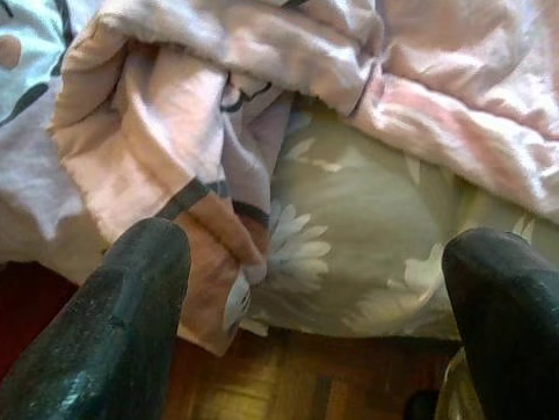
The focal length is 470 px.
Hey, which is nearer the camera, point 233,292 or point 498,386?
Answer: From the camera's viewpoint, the closer of point 233,292 and point 498,386 is point 498,386.
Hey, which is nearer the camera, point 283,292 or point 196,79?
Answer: From the camera's viewpoint, the closer of point 283,292 and point 196,79 is point 196,79.
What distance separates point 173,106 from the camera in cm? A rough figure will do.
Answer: The range from the camera to point 173,106 is 26cm.
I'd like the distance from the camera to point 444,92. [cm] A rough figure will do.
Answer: Point 444,92 has a depth from the camera of 30cm.
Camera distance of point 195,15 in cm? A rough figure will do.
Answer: Point 195,15 sits 26cm from the camera.
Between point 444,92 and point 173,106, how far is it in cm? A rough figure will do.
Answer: The 3D distance between point 173,106 and point 444,92 comes to 17cm.
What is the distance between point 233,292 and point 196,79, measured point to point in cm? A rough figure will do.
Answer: The distance separating point 233,292 and point 196,79 is roughly 13cm.
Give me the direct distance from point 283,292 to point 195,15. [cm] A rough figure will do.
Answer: The direct distance between point 283,292 and point 195,15 works out to 21cm.
